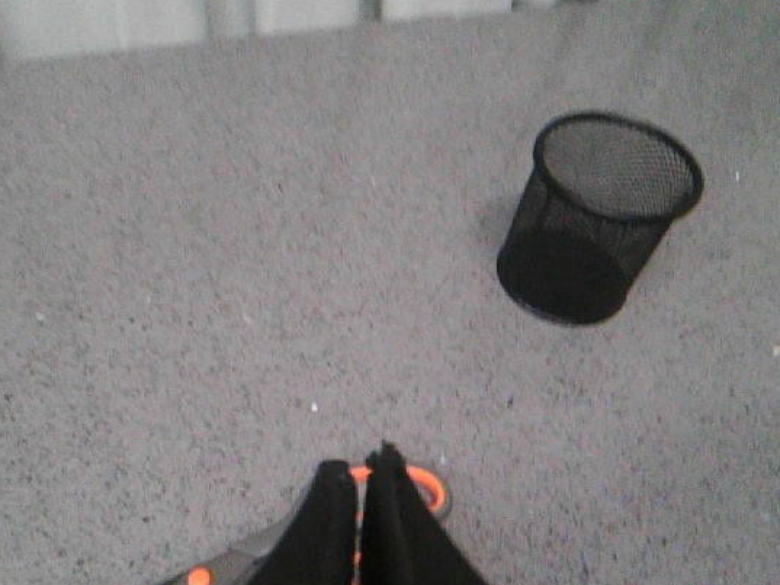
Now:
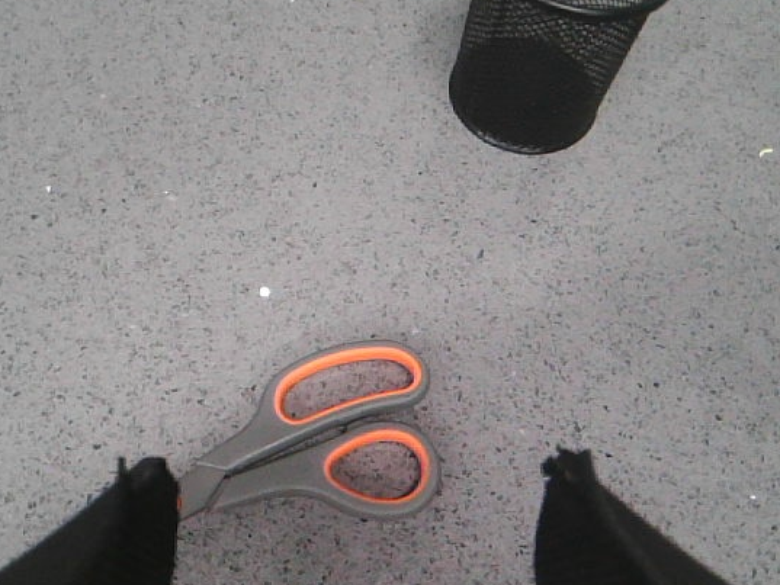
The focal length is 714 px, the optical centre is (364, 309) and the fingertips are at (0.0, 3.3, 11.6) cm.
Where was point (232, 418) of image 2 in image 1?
[268, 512]
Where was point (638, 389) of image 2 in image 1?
[646, 543]
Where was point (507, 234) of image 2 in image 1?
[536, 389]
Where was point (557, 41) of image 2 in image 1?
[592, 237]
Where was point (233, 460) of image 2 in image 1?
[264, 549]
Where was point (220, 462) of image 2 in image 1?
[252, 549]
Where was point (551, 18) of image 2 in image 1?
[588, 218]
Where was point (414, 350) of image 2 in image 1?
[441, 476]
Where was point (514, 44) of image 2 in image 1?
[555, 235]
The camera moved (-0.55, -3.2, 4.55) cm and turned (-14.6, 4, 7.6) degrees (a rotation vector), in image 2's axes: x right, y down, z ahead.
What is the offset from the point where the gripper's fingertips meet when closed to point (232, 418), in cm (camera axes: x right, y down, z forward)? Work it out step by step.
In image 1: (268, 512)
Lens distortion: small
With the camera's turn undone = (268, 512) rotated by (14.6, -4, -7.6) degrees = (237, 340)
Disparity in y = 340 - 418 = -78 px
Pixels from centre = 340 - 309 = 31 px
Depth = (focal length * move down - pixels from centre * move ahead) / disparity = (714 * (-3.2) - 31 * 4.55) / (-78) = (-2284.8 - 141.05) / (-78) = -2425.85 / (-78) = 31.1 cm
Right of the camera = (x - centre x) * depth / focal length = (232 - 364) * 31.1 / 714 = -5.7 cm
Down from the camera = (y - centre y) * depth / focal length = (418 - 309) * 31.1 / 714 = 4.7 cm
Offset = (right, down, depth) - fingertips = (-5.7, 4.7, 31.1) - (0.0, 3.3, 11.6) = (-5.7, 1.4, 19.5) cm
Between the fingers? no
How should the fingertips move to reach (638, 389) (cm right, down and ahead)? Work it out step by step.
In image 1: (646, 543)
Lens distortion: small
With the camera's turn undone = (646, 543) rotated by (14.6, -4, -7.6) degrees = (594, 317)
Disparity in y = 317 - 389 = -72 px
Pixels from centre = 317 - 309 = 8 px
Depth = (focal length * move down - pixels from centre * move ahead) / disparity = (714 * (-3.2) - 8 * 4.55) / (-72) = (-2284.8 - 36.4) / (-72) = -2321.2 / (-72) = 32.2 cm
Right of the camera = (x - centre x) * depth / focal length = (638 - 364) * 32.2 / 714 = 12.4 cm
Down from the camera = (y - centre y) * depth / focal length = (389 - 309) * 32.2 / 714 = 3.6 cm
Offset = (right, down, depth) - fingertips = (12.4, 3.6, 32.2) - (0.0, 3.3, 11.6) = (12.4, 0.3, 20.6) cm
Between the fingers? no
